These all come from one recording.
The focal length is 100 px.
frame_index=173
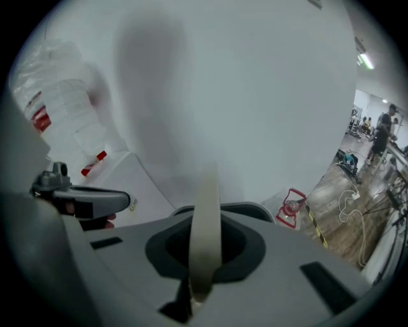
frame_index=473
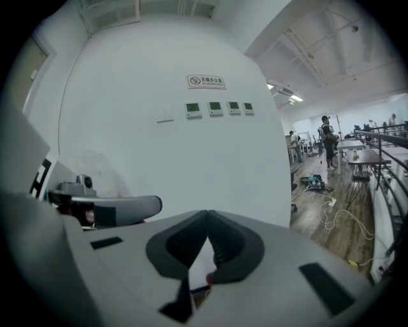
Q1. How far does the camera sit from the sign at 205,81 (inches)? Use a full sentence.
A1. The range from the camera to the sign at 205,81 is 19.8 in.

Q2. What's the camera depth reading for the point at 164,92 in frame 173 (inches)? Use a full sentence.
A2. The z-distance from the camera to the point at 164,92 in frame 173 is 8.8 in.

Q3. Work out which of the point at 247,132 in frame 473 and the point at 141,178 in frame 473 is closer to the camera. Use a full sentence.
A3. Of the two, the point at 247,132 in frame 473 and the point at 141,178 in frame 473, the one nearest the camera is the point at 141,178 in frame 473.

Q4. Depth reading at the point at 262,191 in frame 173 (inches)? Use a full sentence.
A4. Along the camera's viewing axis, the point at 262,191 in frame 173 is 20.8 in out.

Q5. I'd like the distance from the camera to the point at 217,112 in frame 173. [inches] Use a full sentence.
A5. The depth of the point at 217,112 in frame 173 is 10.6 in.

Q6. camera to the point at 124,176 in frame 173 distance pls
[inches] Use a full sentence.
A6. Measured from the camera, the point at 124,176 in frame 173 is 10.7 in away.

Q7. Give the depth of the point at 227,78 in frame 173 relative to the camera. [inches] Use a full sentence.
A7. The camera's distance to the point at 227,78 in frame 173 comes out to 8.2 in.

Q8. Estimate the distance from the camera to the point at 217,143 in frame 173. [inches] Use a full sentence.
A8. The distance from the camera to the point at 217,143 in frame 173 is 13.2 in.

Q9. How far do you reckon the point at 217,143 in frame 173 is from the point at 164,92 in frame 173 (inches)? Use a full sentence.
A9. The estimated distance from the point at 164,92 in frame 173 to the point at 217,143 in frame 173 is 9.2 in.

